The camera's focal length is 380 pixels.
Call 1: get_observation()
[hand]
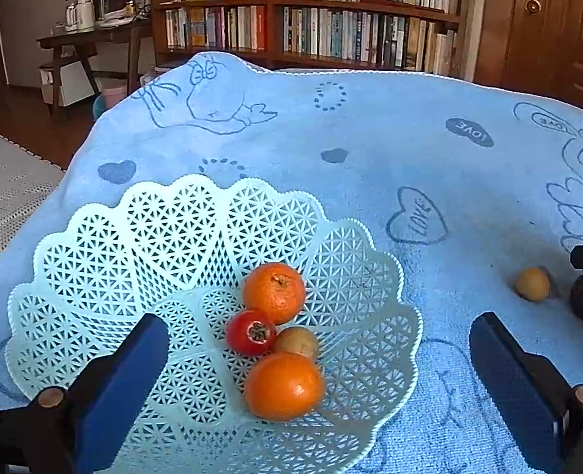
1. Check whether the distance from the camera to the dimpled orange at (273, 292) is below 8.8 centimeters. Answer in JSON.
{"value": false}
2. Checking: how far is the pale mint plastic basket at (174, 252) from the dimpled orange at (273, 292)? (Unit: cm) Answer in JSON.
{"value_cm": 8.4}
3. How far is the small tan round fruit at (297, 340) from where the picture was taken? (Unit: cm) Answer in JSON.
{"value_cm": 20.0}
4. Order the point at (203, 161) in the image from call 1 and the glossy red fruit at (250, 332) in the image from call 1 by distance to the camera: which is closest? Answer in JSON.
{"value": "glossy red fruit at (250, 332) in the image from call 1"}
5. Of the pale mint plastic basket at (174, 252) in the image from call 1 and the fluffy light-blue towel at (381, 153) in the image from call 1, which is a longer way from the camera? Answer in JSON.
{"value": "fluffy light-blue towel"}
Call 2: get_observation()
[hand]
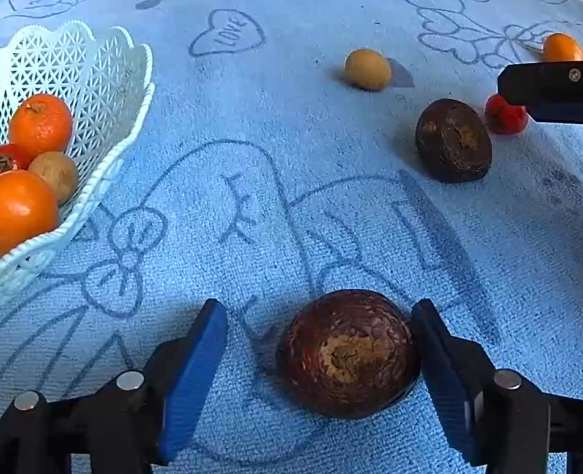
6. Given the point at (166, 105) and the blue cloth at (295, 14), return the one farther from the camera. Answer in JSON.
{"value": "blue cloth at (295, 14)"}
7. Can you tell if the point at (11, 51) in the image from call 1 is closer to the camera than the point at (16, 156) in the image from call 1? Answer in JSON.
{"value": false}
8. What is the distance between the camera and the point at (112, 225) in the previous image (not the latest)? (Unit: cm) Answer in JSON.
{"value_cm": 23.4}
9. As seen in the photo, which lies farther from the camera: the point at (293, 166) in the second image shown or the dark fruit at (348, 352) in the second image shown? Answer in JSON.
{"value": "point at (293, 166) in the second image shown"}
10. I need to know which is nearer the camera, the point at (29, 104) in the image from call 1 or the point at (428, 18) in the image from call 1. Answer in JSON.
{"value": "point at (428, 18) in the image from call 1"}
